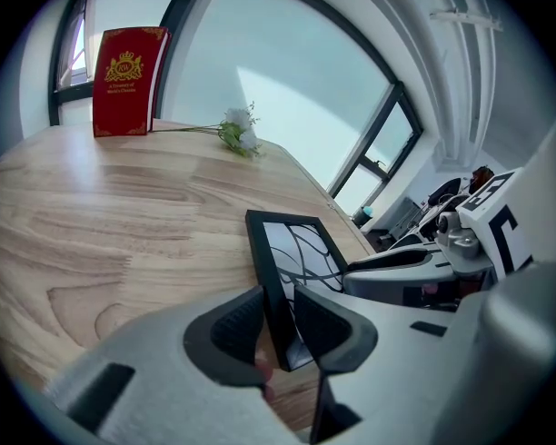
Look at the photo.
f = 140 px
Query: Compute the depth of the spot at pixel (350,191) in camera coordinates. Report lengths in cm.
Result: 158.1
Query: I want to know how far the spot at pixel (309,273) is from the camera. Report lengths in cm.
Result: 12.6
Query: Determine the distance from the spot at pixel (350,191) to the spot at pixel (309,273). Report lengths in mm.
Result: 1756
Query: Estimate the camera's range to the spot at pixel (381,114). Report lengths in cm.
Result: 88.6
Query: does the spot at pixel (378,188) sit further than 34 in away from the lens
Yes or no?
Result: yes
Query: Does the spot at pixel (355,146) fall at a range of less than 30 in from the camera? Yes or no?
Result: no
